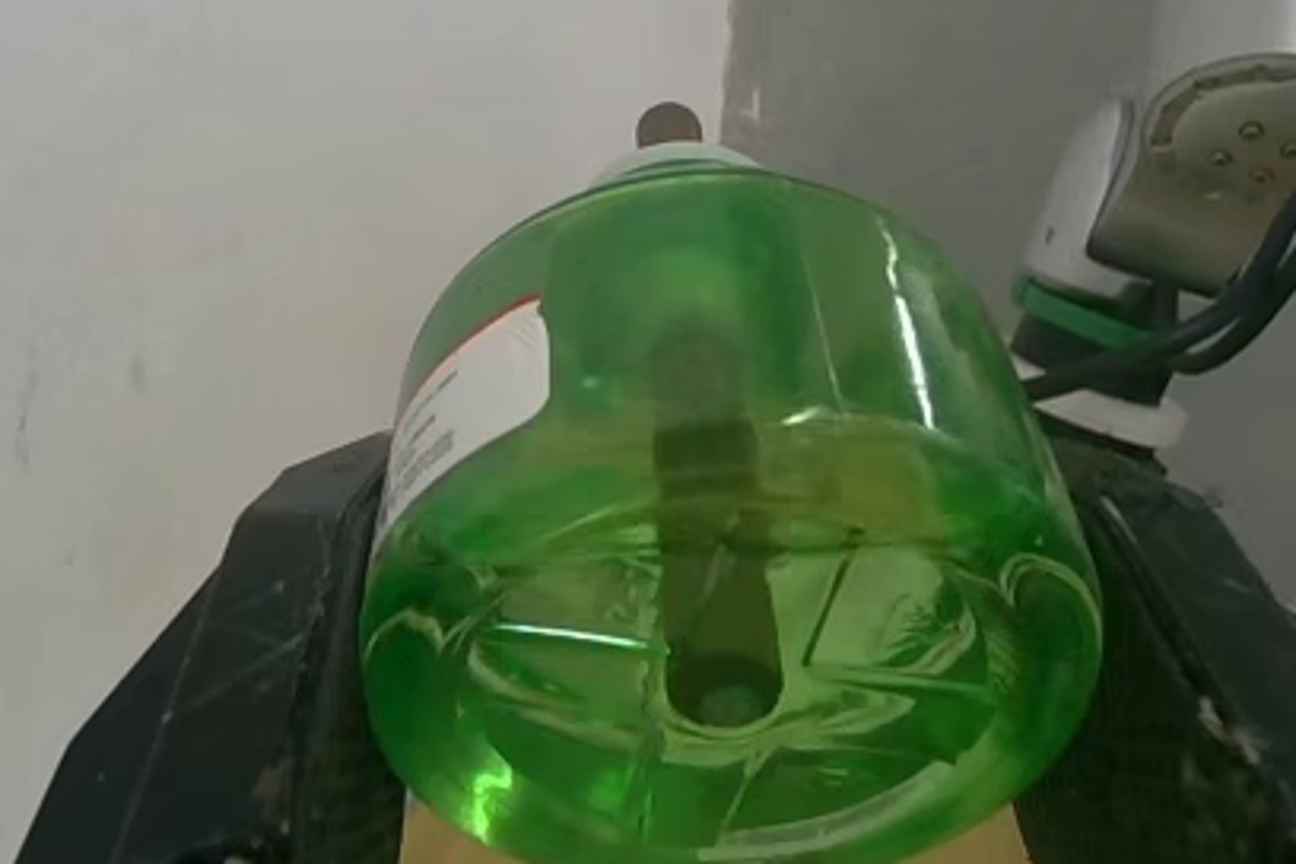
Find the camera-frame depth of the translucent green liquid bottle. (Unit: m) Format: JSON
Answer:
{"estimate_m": 0.068}
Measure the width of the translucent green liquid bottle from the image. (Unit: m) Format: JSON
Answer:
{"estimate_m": 0.045}
